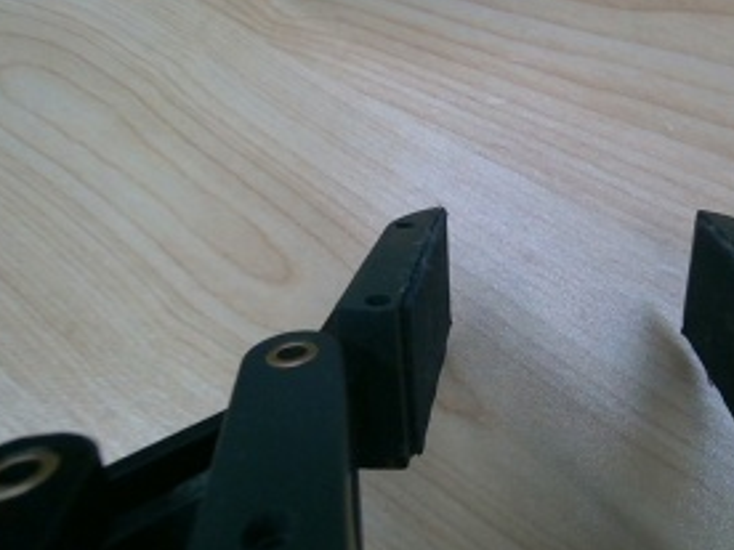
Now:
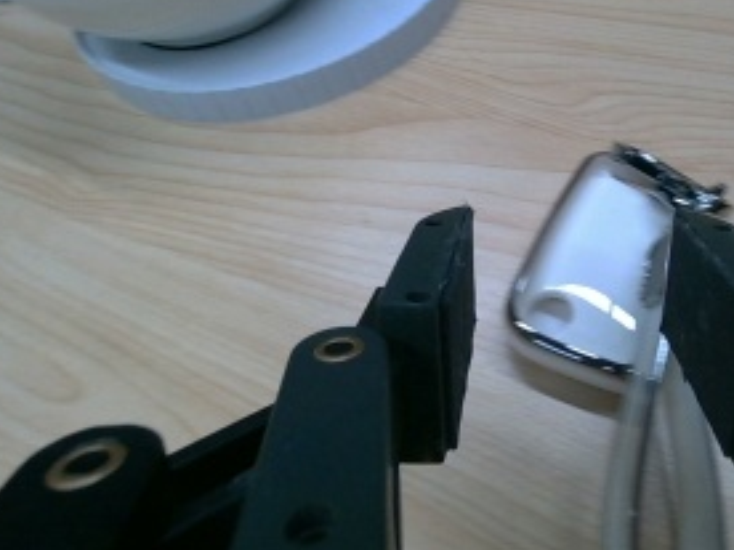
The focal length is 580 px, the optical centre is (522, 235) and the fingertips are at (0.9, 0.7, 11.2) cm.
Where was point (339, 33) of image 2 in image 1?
out of view
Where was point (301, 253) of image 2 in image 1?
[581, 151]
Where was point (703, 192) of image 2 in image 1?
out of view
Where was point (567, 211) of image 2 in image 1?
out of view
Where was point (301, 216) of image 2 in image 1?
[577, 103]
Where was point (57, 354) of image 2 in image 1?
[259, 217]
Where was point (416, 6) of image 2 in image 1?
out of view
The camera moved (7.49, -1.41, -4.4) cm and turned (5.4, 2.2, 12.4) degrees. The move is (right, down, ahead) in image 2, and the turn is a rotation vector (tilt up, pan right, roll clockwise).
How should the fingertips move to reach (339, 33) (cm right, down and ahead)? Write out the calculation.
In image 1: out of view, so can't triangulate
Depth ~ 22.2 cm
Right of the camera = (x - centre x) * depth / focal length = (339 - 522) * 22.2 / 580 = -7.0 cm
Down from the camera = (y - centre y) * depth / focal length = (33 - 235) * 22.2 / 580 = -7.7 cm
Offset = (right, down, depth) - fingertips = (-7.0, -7.7, 22.2) - (0.9, 0.7, 11.2) = (-7.9, -8.4, 11.0) cm
Between the fingers? no
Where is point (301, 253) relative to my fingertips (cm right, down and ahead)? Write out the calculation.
In image 1: (581, 151)
Lens distortion: small
Corrected for the turn = (581, 151) rotated by (-5.4, -2.2, -12.4) degrees = (545, 198)
Disparity in x = 545 - 301 = 244 px
Pixels from centre = 545 - 522 = 23 px
Depth = (focal length * move right - pixels from centre * move ahead) / disparity = (580 * 7.49 - 23 * (-4.4)) / 244 = (4344.2 - (-101.2)) / 244 = 4445.4 / 244 = 18.2 cm
Right of the camera = (x - centre x) * depth / focal length = (301 - 522) * 18.2 / 580 = -6.9 cm
Down from the camera = (y - centre y) * depth / focal length = (253 - 235) * 18.2 / 580 = 0.6 cm
Offset = (right, down, depth) - fingertips = (-6.9, 0.6, 18.2) - (0.9, 0.7, 11.2) = (-7.8, -0.1, 7.0) cm
Between the fingers? no
